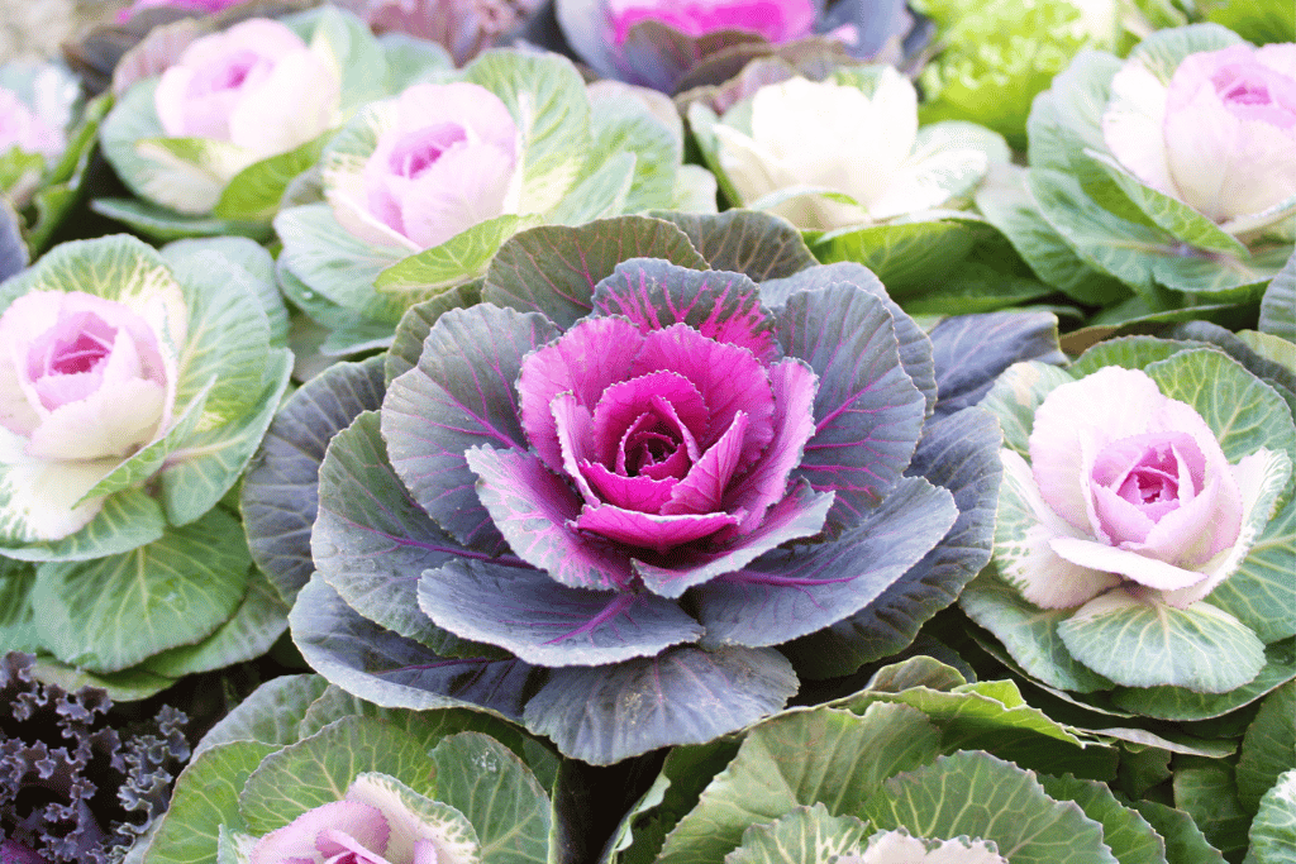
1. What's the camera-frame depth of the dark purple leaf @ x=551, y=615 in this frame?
494 mm
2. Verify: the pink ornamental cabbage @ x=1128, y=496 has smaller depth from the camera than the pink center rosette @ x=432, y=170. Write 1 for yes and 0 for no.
1
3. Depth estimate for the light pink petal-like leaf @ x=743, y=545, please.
482 mm
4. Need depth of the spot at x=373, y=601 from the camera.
493 mm
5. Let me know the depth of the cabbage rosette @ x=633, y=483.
474 mm
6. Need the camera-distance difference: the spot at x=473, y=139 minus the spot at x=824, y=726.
175 mm
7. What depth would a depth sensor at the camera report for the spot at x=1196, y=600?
538 mm
